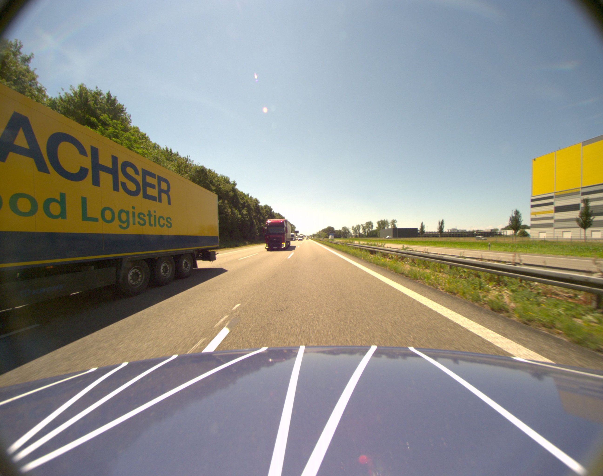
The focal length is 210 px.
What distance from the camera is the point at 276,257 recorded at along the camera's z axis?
58.6ft

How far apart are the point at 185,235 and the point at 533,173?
355 feet

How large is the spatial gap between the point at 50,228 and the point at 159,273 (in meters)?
3.32

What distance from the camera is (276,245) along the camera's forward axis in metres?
25.5

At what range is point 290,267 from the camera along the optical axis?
1155cm

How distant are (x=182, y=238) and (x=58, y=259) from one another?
13.7 ft

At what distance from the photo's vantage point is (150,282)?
6450 mm

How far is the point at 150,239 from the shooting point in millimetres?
6433

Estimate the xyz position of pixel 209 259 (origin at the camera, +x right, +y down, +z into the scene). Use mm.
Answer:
(-4786, 972, 10808)

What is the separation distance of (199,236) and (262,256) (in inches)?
388

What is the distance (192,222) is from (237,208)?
4646 centimetres

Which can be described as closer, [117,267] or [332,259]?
[117,267]

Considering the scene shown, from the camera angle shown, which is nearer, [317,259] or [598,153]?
[317,259]

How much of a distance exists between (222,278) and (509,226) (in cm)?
8169

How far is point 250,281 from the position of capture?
27.0 ft

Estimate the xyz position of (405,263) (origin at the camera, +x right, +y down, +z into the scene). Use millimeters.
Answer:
(5436, 1227, 11242)

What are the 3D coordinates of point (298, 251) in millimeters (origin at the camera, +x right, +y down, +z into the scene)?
(-543, 1253, 24588)

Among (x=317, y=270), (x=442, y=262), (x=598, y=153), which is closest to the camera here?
(x=442, y=262)

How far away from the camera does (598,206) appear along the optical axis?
56.4m

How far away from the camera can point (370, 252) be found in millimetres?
17311

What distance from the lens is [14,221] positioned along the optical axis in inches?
134

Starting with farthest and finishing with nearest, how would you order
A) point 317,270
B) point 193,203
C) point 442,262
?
point 317,270 → point 193,203 → point 442,262

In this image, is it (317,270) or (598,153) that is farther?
(598,153)
